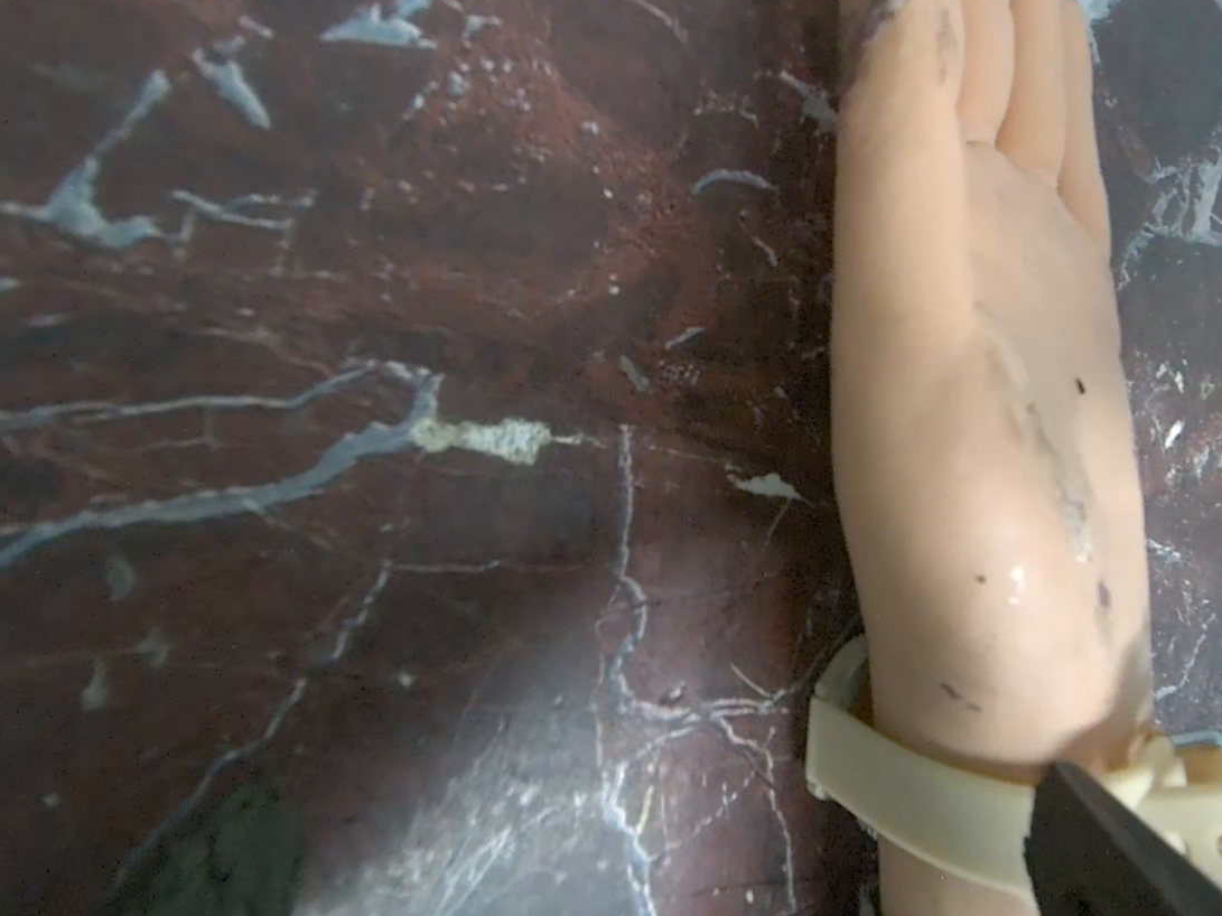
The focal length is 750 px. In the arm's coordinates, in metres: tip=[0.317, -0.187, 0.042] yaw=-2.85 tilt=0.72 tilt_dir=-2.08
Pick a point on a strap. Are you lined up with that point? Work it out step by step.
Strap: at (1211, 800)
Where the gripper would land if it went straight down: (565, 717)
Error right in the picture ≈ 0.073 m
Error up in the picture ≈ -0.006 m
Picture right, in the arm's axes = (cos(yaw), sin(yaw)) = (cos(-2.85), sin(-2.85)) = (-0.958, -0.287)
Picture up, in the arm's axes = (-sin(yaw), cos(yaw)) = (0.287, -0.958)
Move = error right × picture right + error up × picture up = 0.073 × (-0.958, -0.287) + (-0.006) × (0.287, -0.958) = (-0.072, -0.015) m
Goal = tip + move = (0.317, -0.187) + (-0.072, -0.015) = (0.245, -0.202) m
Distance to move = √((-0.072)² + (-0.015)²) = 0.074 m
Lined up (within 0.02 m)? 0.074 ≥ 0.02, so no
